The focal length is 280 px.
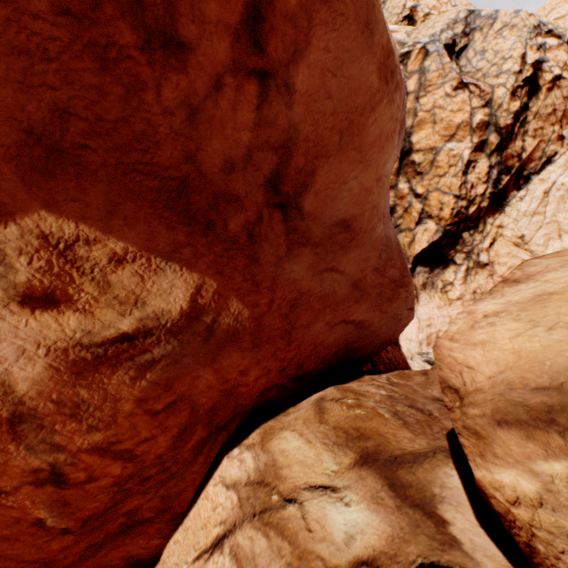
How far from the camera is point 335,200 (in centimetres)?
449

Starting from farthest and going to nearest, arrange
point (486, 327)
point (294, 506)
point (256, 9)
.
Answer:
point (294, 506) > point (256, 9) > point (486, 327)

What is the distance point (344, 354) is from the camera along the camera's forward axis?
6.95m

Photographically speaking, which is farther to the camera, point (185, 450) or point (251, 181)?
point (185, 450)

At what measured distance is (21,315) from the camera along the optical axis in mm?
2688

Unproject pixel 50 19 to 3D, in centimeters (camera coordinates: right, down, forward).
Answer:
(-175, -197, 212)

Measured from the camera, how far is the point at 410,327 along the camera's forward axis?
68.4ft

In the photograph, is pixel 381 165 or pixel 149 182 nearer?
pixel 149 182

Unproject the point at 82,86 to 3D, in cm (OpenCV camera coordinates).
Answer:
(-171, -167, 241)

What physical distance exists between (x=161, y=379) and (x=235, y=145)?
2956 millimetres

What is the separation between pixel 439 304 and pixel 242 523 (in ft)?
74.0

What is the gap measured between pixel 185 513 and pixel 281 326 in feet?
11.9

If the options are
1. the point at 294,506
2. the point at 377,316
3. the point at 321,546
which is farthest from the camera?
the point at 377,316

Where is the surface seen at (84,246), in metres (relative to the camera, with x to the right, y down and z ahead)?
(-1.99, -0.38, 2.83)

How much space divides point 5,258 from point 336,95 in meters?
3.95

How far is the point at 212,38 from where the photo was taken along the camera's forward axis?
2605mm

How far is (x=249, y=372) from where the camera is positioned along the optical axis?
455 cm

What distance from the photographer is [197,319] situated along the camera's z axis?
3566mm

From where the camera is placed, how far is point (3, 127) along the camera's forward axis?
235 centimetres

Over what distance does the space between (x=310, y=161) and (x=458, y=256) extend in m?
22.4

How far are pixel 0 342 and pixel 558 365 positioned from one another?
4473mm

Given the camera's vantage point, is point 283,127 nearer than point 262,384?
Yes

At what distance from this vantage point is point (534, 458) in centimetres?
161
